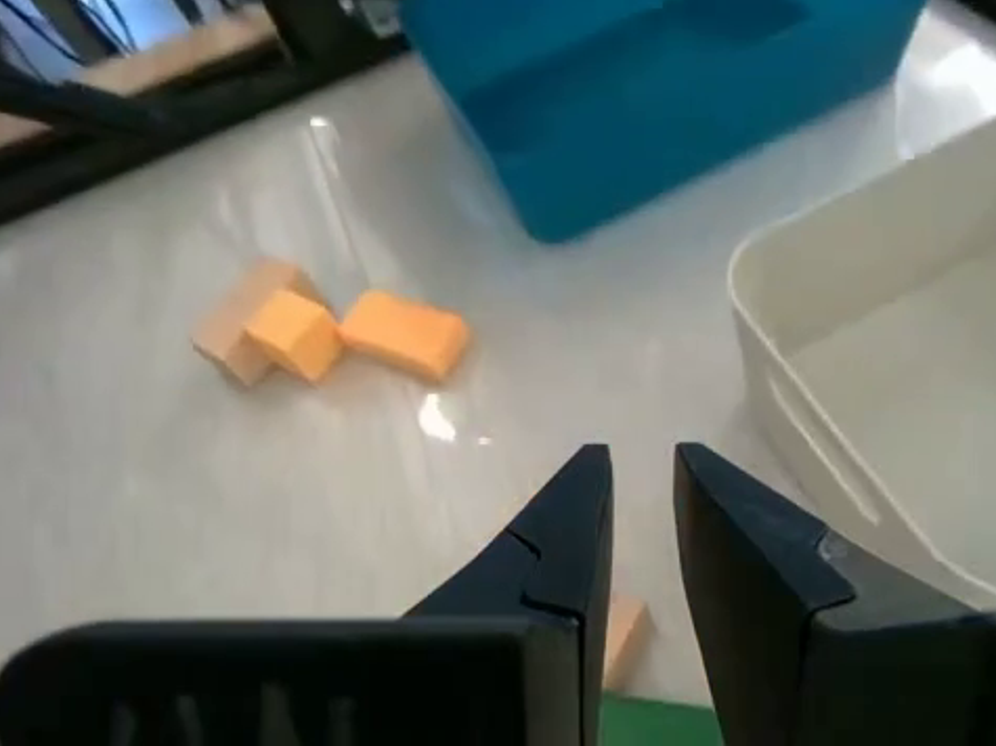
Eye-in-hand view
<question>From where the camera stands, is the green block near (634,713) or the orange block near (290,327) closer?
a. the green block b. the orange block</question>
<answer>a. the green block</answer>
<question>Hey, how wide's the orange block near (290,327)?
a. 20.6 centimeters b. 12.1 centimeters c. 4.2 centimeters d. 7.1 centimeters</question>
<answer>c. 4.2 centimeters</answer>
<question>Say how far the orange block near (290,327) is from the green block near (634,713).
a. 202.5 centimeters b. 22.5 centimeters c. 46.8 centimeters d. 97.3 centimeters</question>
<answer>b. 22.5 centimeters</answer>
